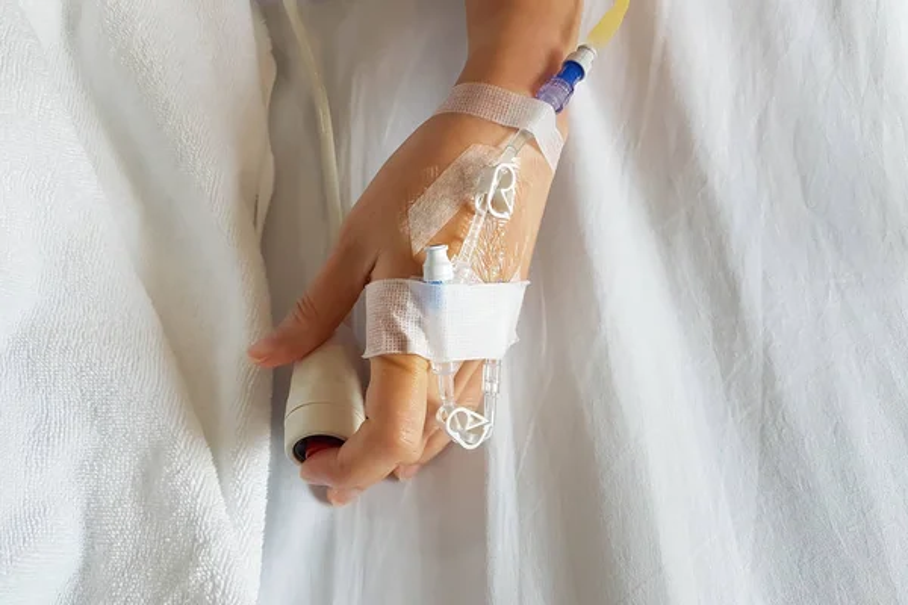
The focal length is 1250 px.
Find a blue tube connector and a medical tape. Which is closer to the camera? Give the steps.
Blue tube connector: pixel (568, 79), depth ≈ 67.5 cm
Medical tape: pixel (442, 319), depth ≈ 59.5 cm
Compare the depths: 59.5 < 67.5
Closer: medical tape
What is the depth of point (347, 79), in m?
0.718
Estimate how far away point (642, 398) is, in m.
0.622
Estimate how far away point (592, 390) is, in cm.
62.8
